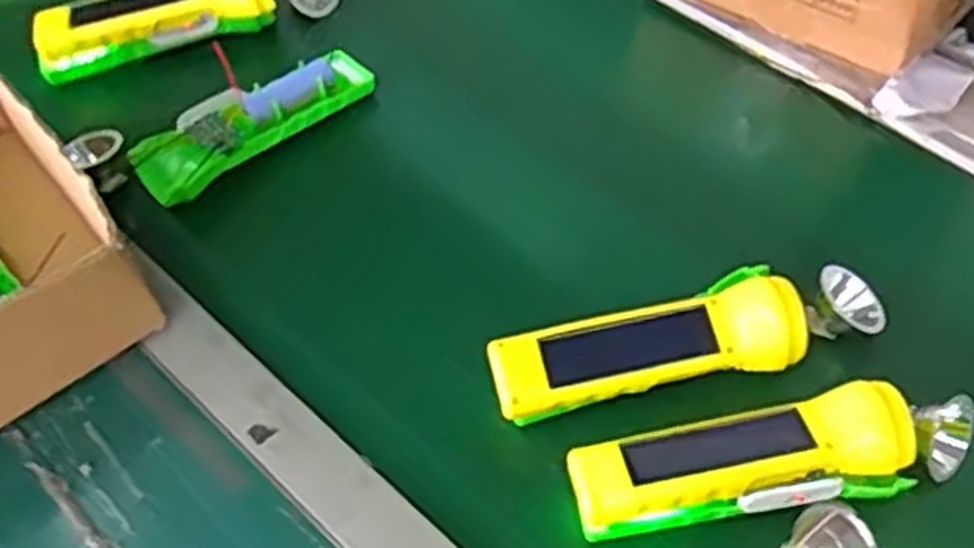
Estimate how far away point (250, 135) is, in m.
0.610
